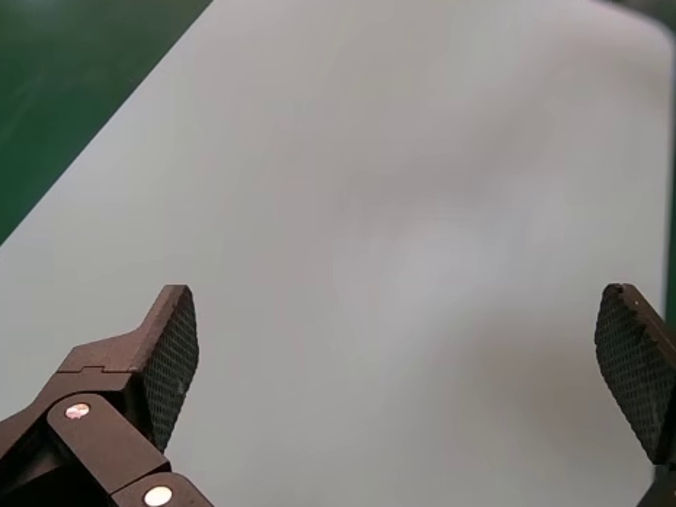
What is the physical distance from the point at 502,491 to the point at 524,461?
35 mm

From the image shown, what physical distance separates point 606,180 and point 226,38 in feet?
1.465

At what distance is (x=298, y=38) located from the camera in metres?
0.690

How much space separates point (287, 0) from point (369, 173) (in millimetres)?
240

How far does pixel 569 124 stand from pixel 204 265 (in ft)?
1.548

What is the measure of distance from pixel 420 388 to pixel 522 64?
0.457 metres

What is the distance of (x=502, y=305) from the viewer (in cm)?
58.7

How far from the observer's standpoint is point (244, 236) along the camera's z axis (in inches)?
21.62

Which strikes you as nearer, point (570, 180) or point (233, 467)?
point (233, 467)

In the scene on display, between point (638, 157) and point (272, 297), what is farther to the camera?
point (638, 157)

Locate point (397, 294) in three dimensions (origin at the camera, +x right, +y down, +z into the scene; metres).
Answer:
(0.053, 0.036, 0.563)

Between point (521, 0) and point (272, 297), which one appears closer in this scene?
point (272, 297)

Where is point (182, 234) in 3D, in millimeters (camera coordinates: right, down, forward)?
(-130, -16, 534)

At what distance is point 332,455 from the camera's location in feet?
1.559

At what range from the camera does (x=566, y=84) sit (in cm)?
78.3

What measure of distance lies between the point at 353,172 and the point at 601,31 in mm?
479

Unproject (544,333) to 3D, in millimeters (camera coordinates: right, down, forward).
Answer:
(192, 75, 585)

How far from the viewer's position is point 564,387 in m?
0.560

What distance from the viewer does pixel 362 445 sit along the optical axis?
0.485m

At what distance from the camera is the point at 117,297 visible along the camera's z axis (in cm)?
49.2

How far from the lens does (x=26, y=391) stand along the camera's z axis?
440 mm
